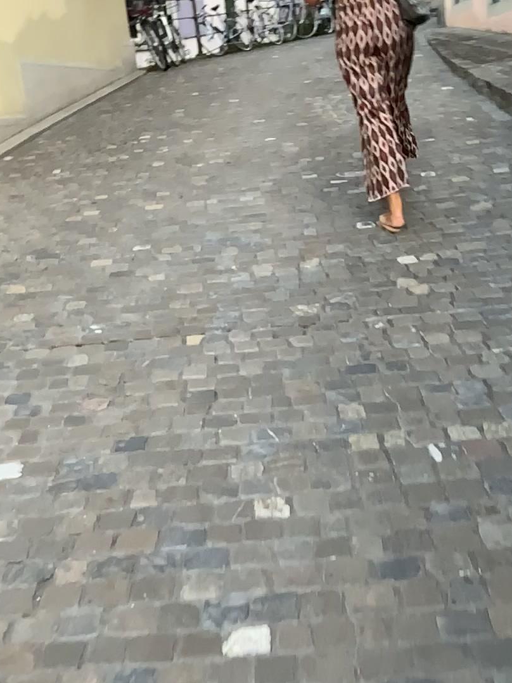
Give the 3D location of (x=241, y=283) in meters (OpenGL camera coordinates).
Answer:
(-0.06, 0.24, -4.17)

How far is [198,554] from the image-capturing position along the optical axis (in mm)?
2360

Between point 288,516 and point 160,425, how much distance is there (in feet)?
2.15

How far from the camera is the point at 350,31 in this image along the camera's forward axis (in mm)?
4606

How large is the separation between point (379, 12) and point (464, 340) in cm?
189

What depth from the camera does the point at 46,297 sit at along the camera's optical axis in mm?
4218

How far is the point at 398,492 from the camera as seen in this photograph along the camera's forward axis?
2.54 meters

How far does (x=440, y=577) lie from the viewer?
220 cm

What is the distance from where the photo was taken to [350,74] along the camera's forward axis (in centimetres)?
465

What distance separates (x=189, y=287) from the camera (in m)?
4.17

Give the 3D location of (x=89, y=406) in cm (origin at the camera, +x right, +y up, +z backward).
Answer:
(-52, -20, -316)

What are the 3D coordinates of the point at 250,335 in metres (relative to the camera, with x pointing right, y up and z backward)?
(-0.02, 0.02, -3.61)

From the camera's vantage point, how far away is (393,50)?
4.65 meters

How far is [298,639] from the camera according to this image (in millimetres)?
2042
